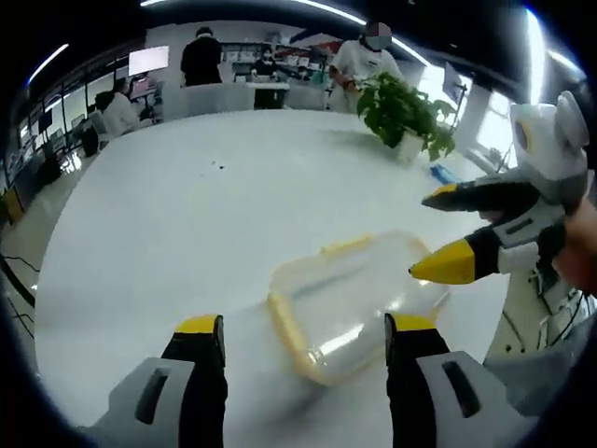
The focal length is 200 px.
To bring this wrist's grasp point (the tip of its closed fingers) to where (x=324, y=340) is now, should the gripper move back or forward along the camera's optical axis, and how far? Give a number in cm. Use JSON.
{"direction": "forward", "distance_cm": 5.8}

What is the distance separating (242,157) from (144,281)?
0.355 m

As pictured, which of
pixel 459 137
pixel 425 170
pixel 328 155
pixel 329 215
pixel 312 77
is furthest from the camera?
pixel 312 77

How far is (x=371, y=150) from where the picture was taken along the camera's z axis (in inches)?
24.70

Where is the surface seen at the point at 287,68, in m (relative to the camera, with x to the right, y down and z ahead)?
(-0.397, -3.709, 3.662)

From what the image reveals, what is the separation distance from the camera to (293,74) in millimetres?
3769

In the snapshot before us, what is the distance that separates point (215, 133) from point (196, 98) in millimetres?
393

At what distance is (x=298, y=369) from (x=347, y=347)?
0.057 m

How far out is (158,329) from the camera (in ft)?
0.487

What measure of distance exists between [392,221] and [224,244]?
292mm

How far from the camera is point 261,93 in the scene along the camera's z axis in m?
2.360

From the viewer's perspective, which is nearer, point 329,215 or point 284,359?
point 284,359

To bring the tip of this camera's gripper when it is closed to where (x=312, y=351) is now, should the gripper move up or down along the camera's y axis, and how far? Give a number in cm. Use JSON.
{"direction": "down", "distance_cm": 7.9}

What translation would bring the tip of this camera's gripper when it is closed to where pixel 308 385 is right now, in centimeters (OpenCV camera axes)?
(0.6, 10.5, 2.0)

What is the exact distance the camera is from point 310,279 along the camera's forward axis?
23.6 cm

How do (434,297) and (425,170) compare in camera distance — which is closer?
(434,297)

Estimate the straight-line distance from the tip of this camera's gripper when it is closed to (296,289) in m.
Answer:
0.103

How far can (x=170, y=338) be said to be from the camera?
0.147m

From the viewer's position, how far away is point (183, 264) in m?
0.217

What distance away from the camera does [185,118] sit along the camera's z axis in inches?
28.19

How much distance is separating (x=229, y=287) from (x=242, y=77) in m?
4.997

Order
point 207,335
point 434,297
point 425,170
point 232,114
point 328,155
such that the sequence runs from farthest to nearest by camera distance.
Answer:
point 232,114
point 425,170
point 328,155
point 434,297
point 207,335

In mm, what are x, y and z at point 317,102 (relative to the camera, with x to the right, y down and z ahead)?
(187, -1714, 2420)

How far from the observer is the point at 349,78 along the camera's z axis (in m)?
1.083

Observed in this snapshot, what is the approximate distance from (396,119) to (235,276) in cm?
61.1

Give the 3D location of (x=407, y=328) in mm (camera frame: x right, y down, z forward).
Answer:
(54, 55, 83)

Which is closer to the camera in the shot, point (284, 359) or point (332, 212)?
point (284, 359)
